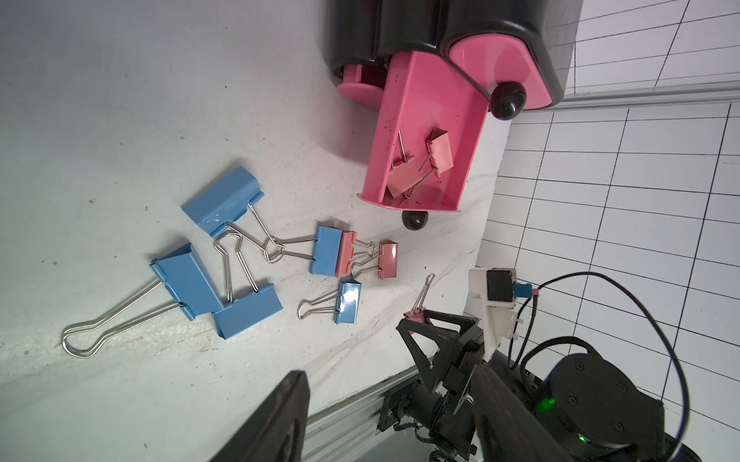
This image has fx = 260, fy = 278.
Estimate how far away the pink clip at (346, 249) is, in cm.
29.9
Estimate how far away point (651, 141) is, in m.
0.627
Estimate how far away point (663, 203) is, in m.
0.602
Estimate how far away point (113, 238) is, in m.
0.163
